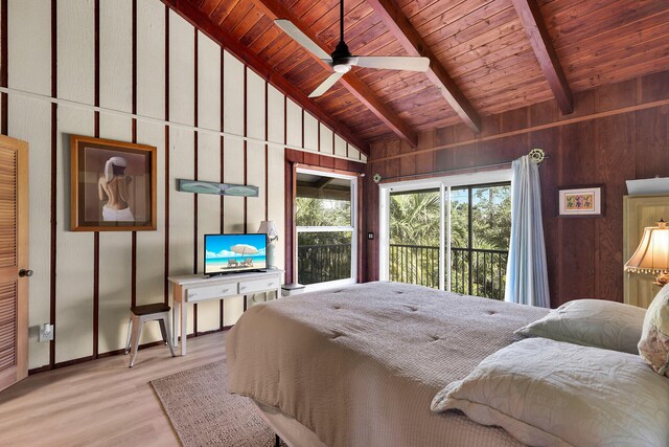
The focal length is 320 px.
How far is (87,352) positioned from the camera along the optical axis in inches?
119

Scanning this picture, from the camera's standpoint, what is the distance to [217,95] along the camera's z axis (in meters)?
3.85

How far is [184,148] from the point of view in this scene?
3.62 meters

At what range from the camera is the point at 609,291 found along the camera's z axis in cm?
313

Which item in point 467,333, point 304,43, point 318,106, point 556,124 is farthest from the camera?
point 318,106

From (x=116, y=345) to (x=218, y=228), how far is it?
5.05 feet

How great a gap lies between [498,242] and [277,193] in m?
3.04

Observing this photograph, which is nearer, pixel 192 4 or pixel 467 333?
pixel 467 333

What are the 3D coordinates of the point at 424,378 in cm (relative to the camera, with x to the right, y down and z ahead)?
(31, 54, 112)

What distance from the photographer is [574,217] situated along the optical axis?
334cm

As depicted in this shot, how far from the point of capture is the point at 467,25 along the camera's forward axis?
9.76 ft

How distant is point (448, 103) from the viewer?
379cm

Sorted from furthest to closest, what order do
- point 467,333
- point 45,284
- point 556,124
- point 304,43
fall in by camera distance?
point 556,124 > point 45,284 > point 304,43 > point 467,333

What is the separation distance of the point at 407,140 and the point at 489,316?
3.33 metres

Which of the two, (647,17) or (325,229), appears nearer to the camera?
(647,17)

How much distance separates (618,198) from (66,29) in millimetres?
5354

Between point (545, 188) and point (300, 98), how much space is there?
10.7 feet

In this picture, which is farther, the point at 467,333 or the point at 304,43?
the point at 304,43

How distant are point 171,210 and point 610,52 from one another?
449 cm

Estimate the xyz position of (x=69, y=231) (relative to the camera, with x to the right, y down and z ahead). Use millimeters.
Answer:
(-2425, 77, 2953)

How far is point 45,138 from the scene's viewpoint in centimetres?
283

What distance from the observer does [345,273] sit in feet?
17.4

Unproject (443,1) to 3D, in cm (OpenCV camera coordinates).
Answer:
(95, -194, 282)
